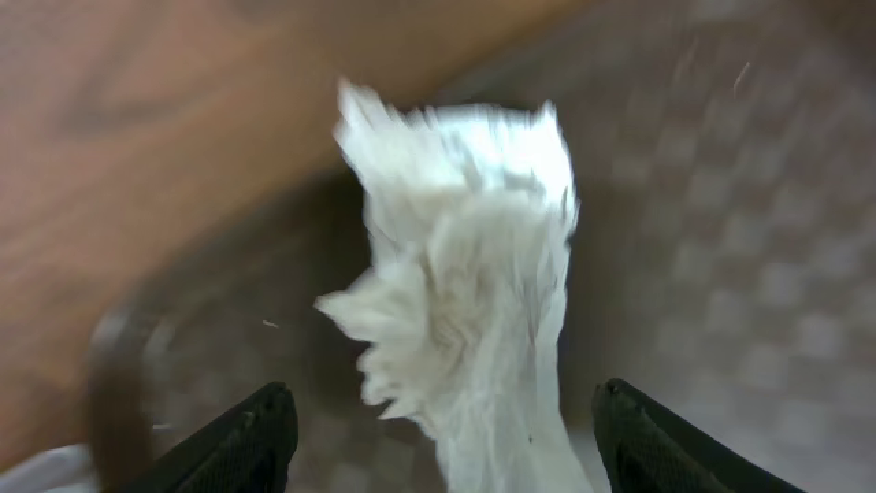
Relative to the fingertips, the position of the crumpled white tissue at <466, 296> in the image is higher.
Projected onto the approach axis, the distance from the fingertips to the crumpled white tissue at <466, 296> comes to 3.8 cm.
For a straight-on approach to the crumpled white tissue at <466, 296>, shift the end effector 0.8 cm right and 0.3 cm up.
